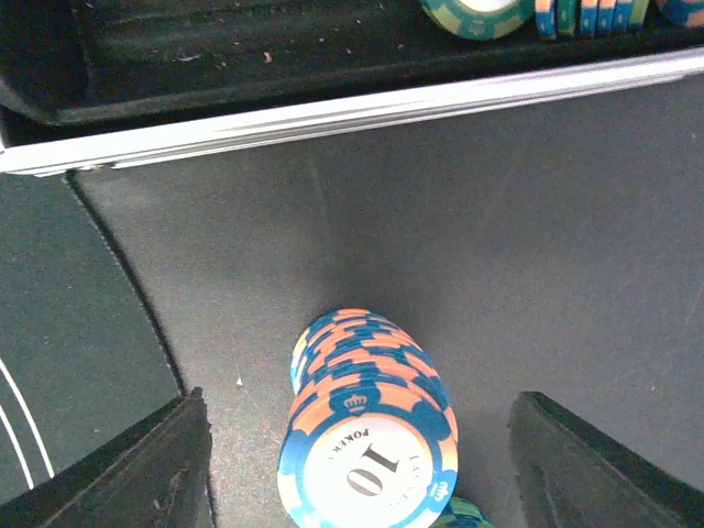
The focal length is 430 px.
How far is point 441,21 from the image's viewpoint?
11.2 centimetres

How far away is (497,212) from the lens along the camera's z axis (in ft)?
0.456

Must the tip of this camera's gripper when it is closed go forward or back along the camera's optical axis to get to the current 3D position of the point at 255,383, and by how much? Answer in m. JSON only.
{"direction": "forward", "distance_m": 0.044}

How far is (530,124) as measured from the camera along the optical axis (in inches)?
5.34

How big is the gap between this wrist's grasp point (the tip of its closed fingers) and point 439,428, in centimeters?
1.7

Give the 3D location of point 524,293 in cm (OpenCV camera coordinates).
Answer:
(5.9, 0.9, 14.4)

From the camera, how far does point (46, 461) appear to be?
0.135 m

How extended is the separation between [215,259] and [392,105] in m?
0.070

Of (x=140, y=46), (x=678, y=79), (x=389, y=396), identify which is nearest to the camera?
(x=389, y=396)

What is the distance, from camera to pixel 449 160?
135mm

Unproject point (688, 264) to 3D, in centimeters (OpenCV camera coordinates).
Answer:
(11.9, 0.0, 14.9)

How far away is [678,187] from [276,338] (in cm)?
14.4

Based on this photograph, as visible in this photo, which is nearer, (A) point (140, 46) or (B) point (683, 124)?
(A) point (140, 46)

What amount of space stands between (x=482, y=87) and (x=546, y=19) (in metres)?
0.027

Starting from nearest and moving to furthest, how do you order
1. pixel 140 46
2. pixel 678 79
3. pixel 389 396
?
1. pixel 389 396
2. pixel 140 46
3. pixel 678 79

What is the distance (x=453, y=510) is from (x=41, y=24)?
0.596 ft

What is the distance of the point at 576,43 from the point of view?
0.109m

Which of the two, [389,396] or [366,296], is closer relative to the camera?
[389,396]

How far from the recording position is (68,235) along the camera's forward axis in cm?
12.5

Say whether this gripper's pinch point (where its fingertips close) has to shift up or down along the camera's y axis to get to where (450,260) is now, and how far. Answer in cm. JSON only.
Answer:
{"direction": "up", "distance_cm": 3.5}

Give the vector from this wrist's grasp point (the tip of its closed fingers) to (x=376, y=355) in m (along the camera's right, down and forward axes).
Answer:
(0.004, -0.012, 0.008)

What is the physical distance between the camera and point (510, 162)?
0.449ft

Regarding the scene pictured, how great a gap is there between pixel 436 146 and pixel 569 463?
0.315 ft

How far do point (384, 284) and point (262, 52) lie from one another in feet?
0.252

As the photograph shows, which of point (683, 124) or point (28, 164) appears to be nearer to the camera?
point (28, 164)

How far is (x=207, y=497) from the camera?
14.1cm

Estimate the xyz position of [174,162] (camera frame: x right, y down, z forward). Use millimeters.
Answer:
(-51, -31, 127)
